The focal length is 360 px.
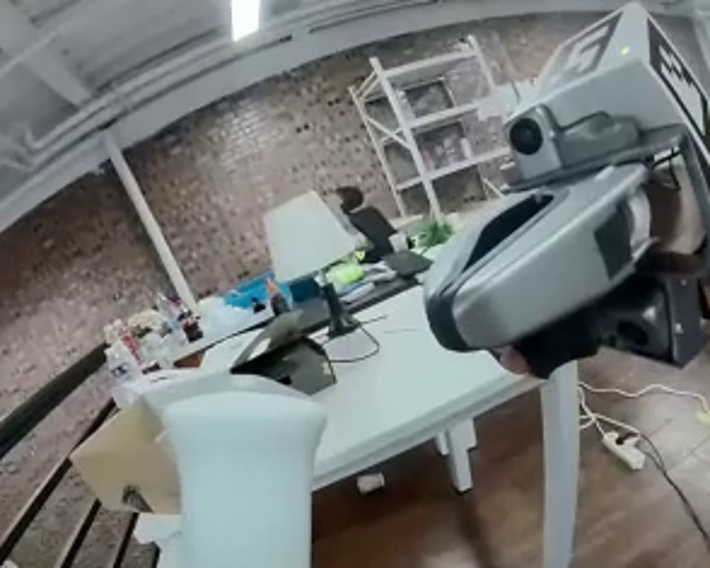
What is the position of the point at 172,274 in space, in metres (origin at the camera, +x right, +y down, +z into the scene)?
(-1.577, -0.151, 3.008)

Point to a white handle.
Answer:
[242, 513]

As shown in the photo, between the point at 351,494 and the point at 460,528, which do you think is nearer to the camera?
the point at 460,528

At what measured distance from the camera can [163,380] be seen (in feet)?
2.341

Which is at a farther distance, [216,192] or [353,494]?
[216,192]

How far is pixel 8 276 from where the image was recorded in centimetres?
257.5

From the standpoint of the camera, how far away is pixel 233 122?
125.26 inches

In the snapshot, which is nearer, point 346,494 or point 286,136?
point 346,494

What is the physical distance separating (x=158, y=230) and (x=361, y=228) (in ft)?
5.707

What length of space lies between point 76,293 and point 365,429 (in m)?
3.485

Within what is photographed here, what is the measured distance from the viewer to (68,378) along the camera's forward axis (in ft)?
3.271

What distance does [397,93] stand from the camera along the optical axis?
3.111 meters

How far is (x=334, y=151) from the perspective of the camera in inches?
136.89

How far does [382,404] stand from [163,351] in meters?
0.959

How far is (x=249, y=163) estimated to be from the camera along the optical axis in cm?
325.8

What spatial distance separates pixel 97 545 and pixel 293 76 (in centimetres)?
565.1

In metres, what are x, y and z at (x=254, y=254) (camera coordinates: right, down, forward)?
(-0.896, -0.289, 3.342)

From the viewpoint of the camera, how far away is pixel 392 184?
367.0cm
